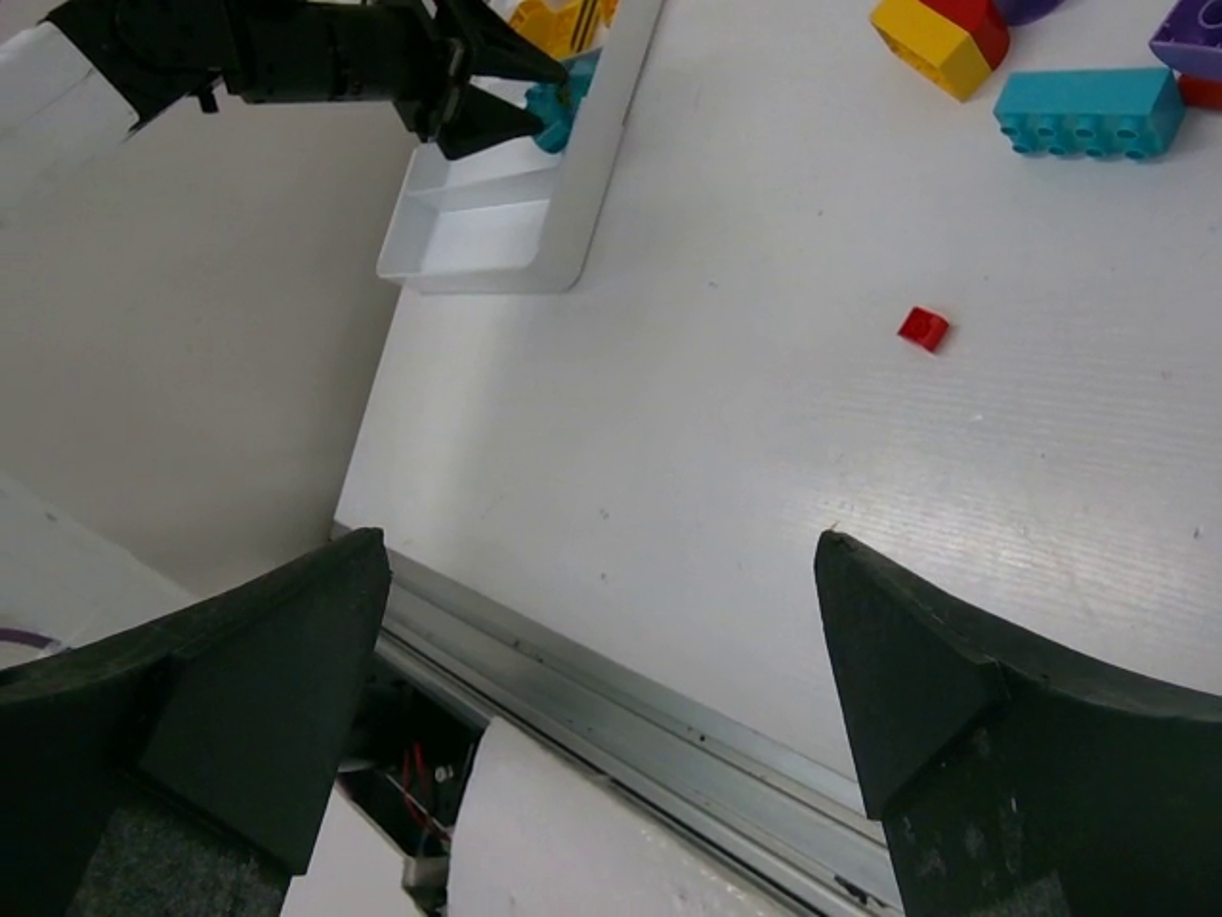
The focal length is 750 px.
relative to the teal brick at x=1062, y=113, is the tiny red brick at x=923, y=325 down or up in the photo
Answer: down
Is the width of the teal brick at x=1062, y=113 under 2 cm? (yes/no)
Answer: no
